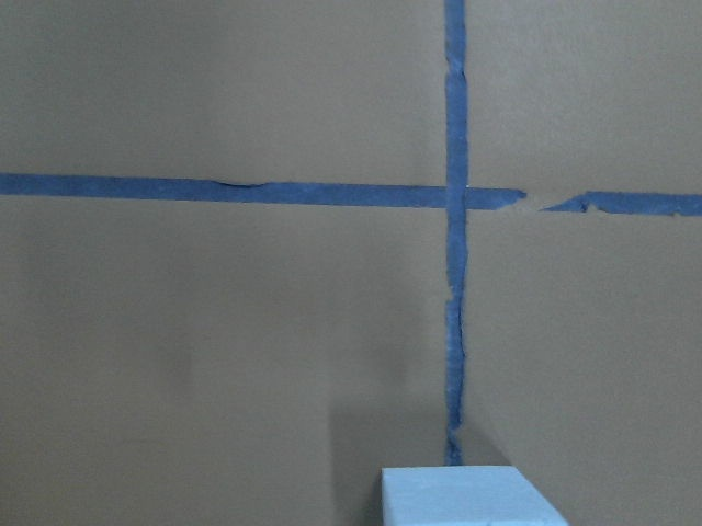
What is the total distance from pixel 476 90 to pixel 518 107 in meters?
0.021

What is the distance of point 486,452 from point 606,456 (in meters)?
0.055

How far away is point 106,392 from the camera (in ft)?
0.762

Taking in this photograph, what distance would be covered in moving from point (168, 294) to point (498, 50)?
0.626 feet

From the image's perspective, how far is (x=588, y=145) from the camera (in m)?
0.237

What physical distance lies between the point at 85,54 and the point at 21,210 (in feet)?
0.259

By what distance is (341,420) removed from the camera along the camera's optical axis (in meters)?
0.233

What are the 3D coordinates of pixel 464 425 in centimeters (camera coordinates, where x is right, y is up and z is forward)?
(5.2, -7.3, 23.3)

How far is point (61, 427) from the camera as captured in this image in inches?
9.12

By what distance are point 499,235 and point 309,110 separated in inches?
4.15

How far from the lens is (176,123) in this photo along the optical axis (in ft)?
0.778

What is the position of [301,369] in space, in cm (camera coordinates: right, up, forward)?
(-2.3, -4.8, 23.3)

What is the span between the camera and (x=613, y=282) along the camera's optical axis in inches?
9.26

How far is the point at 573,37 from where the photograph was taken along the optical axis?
239mm

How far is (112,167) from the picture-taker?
0.236 metres

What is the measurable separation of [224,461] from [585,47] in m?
0.255

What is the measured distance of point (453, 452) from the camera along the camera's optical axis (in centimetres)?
23.2

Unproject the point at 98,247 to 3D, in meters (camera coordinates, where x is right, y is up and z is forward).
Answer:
(-0.117, 0.009, 0.235)
